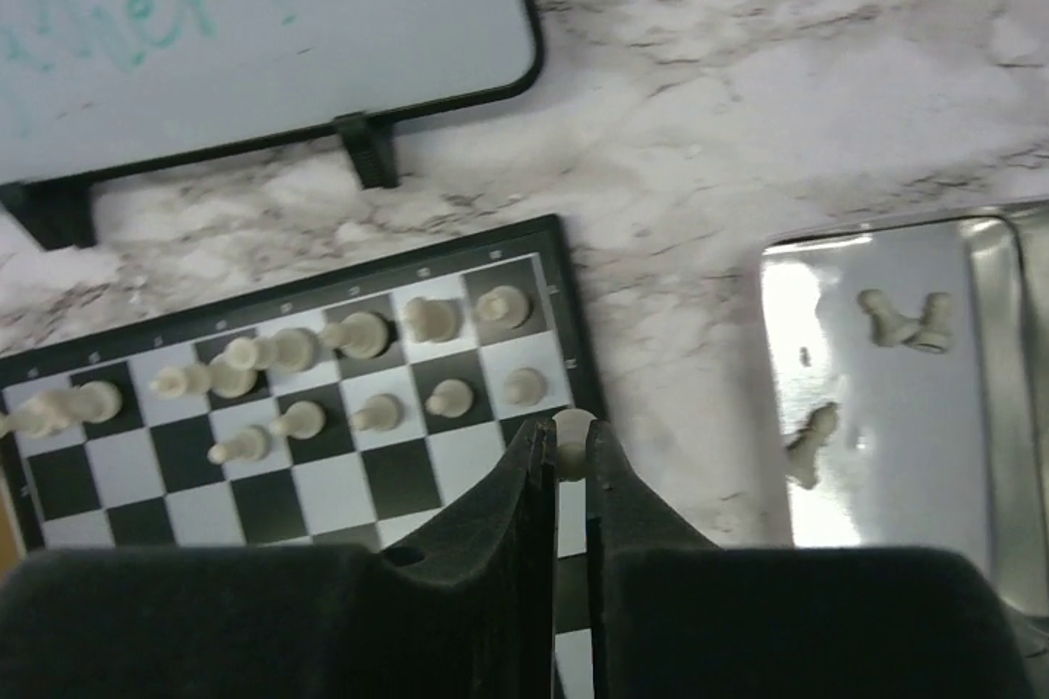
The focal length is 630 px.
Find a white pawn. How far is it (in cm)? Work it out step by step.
Position in the image: (895, 328)
Edges: (858, 300), (904, 340)
Size in the image = sqrt((904 - 858)**2 + (340 - 300)**2) = 61 px
Real size ~ 2.6 cm
Depth = focal length * real size / size in the image = 630 * 2.6 / 61 = 26.9 cm
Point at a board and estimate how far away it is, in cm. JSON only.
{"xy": [118, 484], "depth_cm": 28.5}
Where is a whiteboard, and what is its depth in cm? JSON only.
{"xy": [118, 80], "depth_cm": 23.5}
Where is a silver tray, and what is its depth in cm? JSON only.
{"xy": [968, 455], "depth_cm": 26.6}
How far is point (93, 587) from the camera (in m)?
0.033
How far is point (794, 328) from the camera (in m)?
0.270
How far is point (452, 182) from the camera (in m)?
0.281
